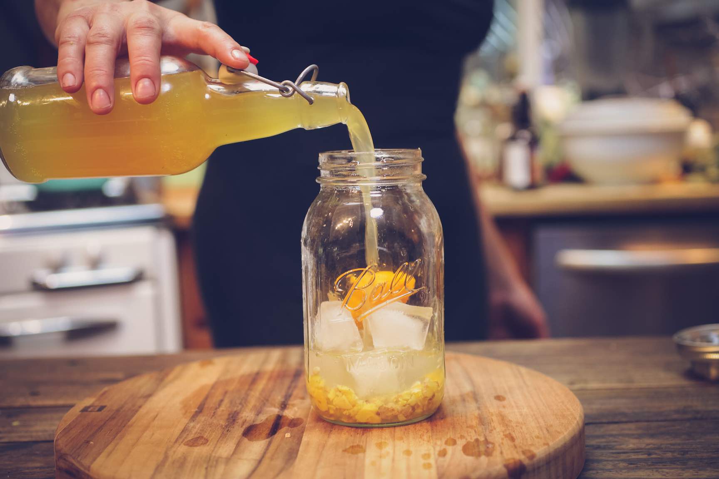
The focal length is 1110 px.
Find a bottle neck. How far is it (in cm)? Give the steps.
Location: (272, 110)
Edges: (208, 114), (349, 104)
Span in pixels = √((349 − 208)² + (114 − 104)²) = 141 px
True span ≈ 9.1 cm
Distance from the camera = focal length × true span ÷ span in pixels = 1110 × 9.1 ÷ 141 = 71.6 cm
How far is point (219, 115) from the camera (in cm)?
71.6
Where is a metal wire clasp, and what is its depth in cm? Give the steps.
Location: (285, 84)
Edges: (227, 70), (314, 80)
Span in pixels = √((314 − 227)² + (80 − 70)²) = 88 px
True span ≈ 5.5 cm
Distance from the camera = focal length × true span ÷ span in pixels = 1110 × 5.5 ÷ 88 = 69.4 cm
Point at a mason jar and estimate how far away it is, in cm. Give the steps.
Location: (373, 292)
Edges: (371, 154), (375, 425)
Span in pixels = √((375 − 371)² + (425 − 154)²) = 271 px
True span ≈ 17.6 cm
Distance from the camera = focal length × true span ÷ span in pixels = 1110 × 17.6 ÷ 271 = 72.1 cm
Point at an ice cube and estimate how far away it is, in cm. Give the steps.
Location: (400, 326)
Edges: (369, 328), (428, 324)
Span in pixels = √((428 − 369)² + (328 − 324)²) = 59 px
True span ≈ 3.8 cm
Distance from the camera = focal length × true span ÷ span in pixels = 1110 × 3.8 ÷ 59 = 71.5 cm
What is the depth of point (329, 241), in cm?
72.2
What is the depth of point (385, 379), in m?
0.691
